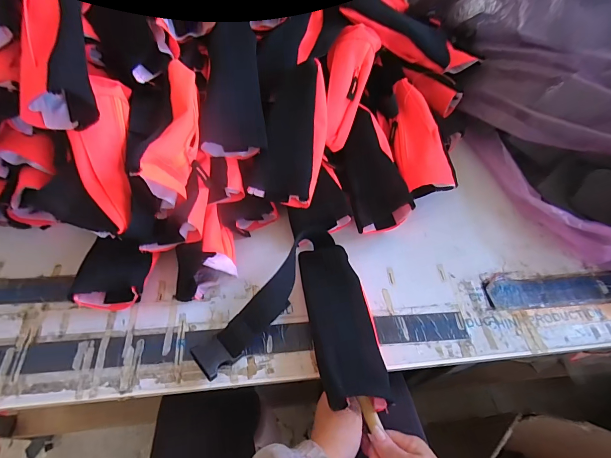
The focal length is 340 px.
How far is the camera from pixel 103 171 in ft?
1.397

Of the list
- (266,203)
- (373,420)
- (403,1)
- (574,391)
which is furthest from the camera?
(574,391)

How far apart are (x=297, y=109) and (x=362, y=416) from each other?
0.436 meters

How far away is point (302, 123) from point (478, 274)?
36.2cm

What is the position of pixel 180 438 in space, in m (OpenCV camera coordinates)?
(-0.185, 0.310, 0.501)

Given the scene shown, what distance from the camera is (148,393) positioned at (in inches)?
16.55

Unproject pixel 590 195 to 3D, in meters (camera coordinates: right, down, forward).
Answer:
(0.451, -0.054, 0.534)

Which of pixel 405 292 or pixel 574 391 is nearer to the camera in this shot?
pixel 405 292

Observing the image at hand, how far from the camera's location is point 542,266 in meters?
0.540

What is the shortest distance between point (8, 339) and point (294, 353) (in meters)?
0.374

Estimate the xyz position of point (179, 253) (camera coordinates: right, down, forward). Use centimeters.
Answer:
(-17.6, 3.4, 47.1)

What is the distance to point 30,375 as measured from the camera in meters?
0.422

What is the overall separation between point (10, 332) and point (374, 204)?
21.39 inches

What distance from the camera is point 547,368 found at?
1.004 meters

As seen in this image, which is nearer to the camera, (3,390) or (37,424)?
(3,390)

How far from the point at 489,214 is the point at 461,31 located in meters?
0.397

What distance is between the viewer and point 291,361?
447 mm

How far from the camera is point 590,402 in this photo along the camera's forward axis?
1.037 m

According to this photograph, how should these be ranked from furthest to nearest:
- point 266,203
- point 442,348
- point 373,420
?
point 266,203, point 442,348, point 373,420

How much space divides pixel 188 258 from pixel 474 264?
0.437 metres

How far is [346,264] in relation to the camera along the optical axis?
49.3 centimetres

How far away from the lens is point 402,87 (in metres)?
0.609

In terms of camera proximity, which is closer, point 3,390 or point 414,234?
point 3,390
